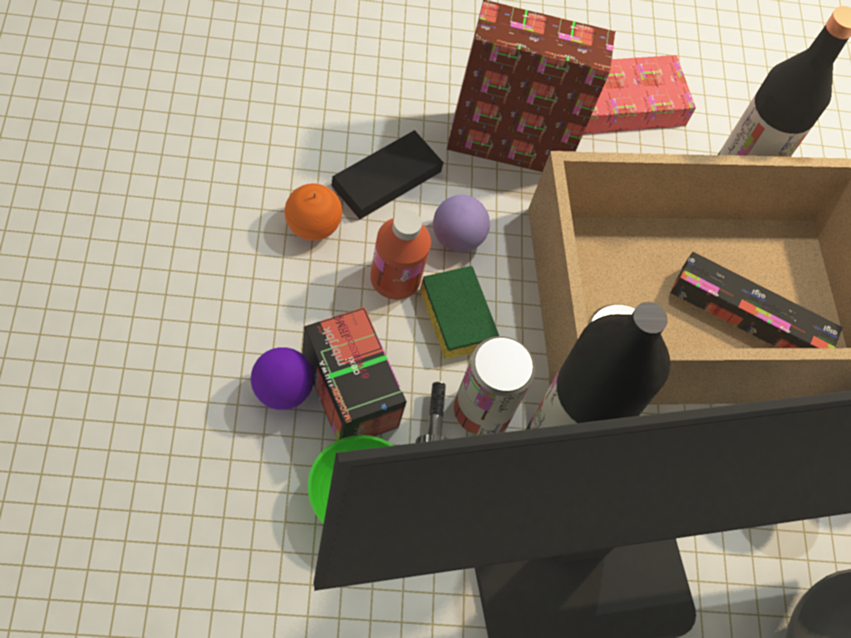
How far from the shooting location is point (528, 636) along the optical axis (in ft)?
3.604

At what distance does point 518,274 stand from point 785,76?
0.370 meters

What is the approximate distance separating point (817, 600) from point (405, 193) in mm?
646

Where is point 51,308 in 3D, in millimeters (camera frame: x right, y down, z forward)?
(-408, -11, 1202)

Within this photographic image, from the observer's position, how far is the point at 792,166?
1.278m

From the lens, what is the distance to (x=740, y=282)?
1.284m

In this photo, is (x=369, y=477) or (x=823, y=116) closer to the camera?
(x=369, y=477)

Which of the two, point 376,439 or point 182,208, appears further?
point 182,208

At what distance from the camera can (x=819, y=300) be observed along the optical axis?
133.7 centimetres

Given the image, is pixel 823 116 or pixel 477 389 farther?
pixel 823 116

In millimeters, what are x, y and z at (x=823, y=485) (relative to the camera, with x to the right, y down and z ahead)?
(358, 150, 991)

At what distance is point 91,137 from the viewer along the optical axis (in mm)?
1309

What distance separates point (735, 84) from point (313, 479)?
0.802m

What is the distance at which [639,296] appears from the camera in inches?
51.40

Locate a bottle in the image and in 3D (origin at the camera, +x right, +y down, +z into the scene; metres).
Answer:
(609, 370), at (0.162, 0.046, 0.971)

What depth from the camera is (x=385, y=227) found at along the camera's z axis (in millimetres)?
1197

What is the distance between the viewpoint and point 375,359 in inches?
45.02

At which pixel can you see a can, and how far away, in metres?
(494,385), 1.095 metres

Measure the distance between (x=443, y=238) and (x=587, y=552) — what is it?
38.9cm
